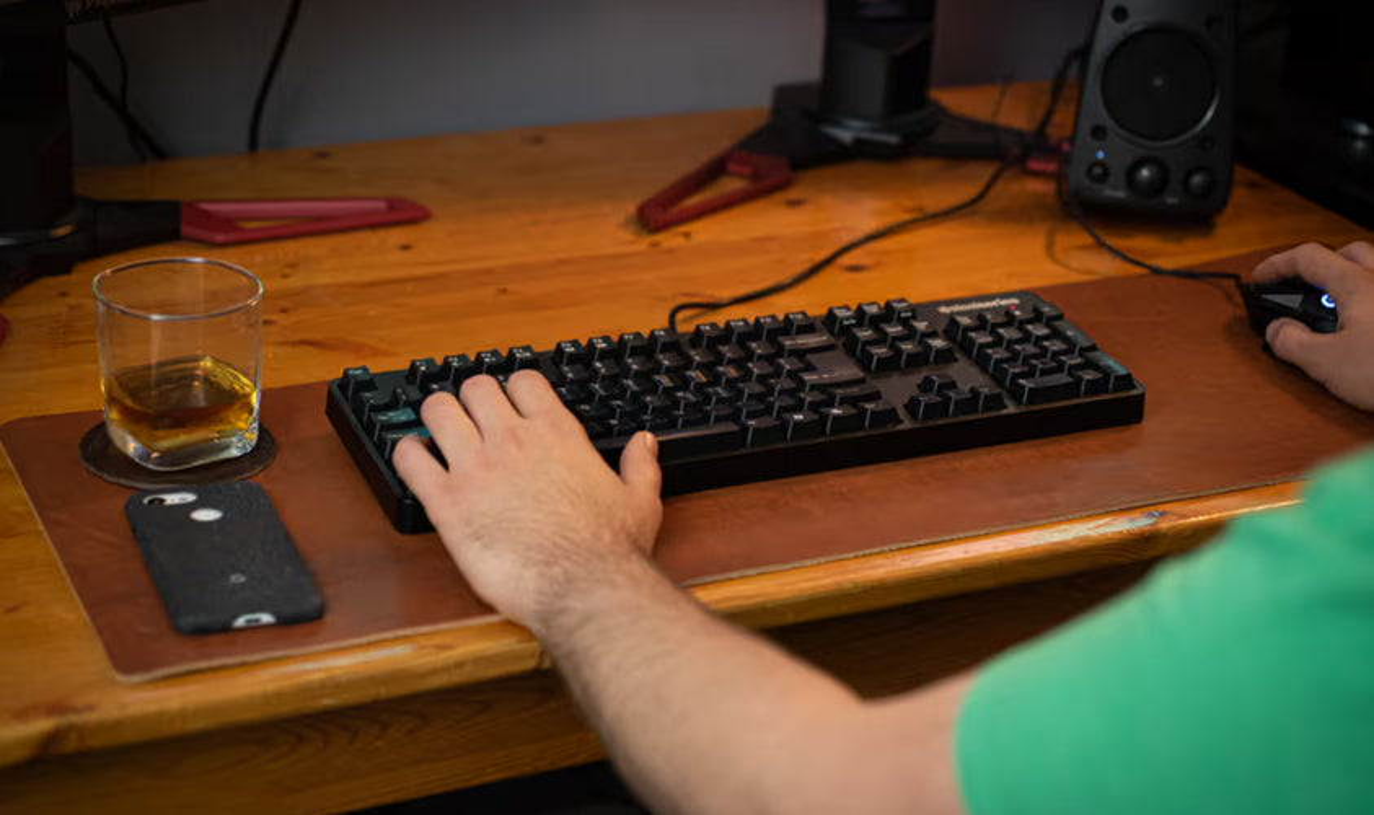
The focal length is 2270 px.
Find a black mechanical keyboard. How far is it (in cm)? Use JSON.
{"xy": [783, 390], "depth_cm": 114.5}
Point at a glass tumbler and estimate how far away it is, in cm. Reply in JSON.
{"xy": [180, 359], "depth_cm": 108.8}
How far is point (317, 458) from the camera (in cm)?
111.7
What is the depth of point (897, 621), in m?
1.13
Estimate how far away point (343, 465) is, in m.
1.11
